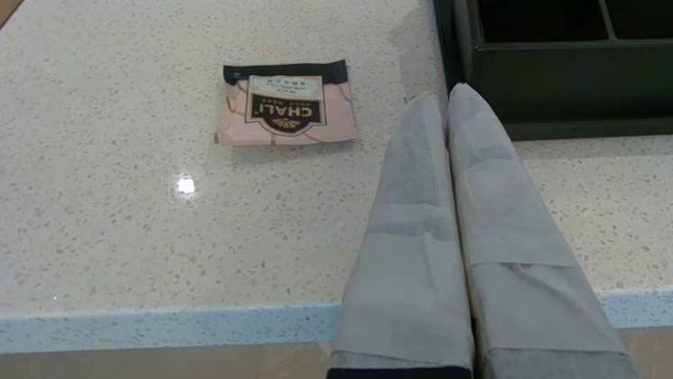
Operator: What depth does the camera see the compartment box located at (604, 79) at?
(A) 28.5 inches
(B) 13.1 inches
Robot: (B)
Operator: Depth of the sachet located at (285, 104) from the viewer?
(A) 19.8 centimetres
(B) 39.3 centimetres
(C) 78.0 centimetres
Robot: (B)
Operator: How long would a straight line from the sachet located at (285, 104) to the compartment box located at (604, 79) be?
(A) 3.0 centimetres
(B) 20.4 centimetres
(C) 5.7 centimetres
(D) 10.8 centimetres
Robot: (B)
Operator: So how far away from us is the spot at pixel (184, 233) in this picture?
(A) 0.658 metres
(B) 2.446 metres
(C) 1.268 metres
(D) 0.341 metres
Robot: (D)
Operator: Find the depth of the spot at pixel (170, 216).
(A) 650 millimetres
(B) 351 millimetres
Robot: (B)
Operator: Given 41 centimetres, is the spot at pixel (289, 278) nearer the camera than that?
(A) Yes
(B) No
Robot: (A)
